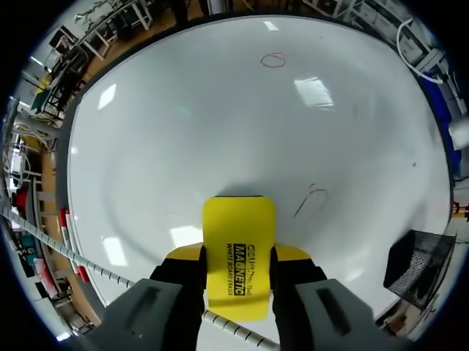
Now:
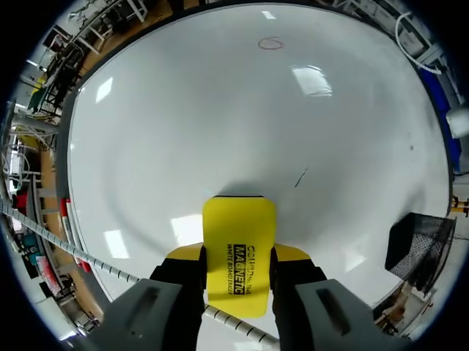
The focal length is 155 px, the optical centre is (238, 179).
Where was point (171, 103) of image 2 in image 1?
[174, 113]
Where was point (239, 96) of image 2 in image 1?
[242, 108]
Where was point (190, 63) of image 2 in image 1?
[193, 73]
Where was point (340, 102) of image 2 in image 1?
[342, 114]
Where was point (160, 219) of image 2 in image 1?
[160, 229]
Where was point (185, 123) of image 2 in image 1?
[187, 135]
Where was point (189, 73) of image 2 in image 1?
[192, 84]
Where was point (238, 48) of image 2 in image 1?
[241, 59]
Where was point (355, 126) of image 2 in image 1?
[357, 139]
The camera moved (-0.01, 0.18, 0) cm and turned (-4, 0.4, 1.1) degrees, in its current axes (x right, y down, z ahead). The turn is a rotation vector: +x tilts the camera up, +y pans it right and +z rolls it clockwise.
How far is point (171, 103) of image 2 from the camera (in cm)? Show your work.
Match in image 1: (174, 113)
Lens distortion: too large to triangulate
Depth ≈ 13.6 cm
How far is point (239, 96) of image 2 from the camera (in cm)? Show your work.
Match in image 1: (242, 108)
Lens distortion: too large to triangulate
Depth ≈ 13.2 cm
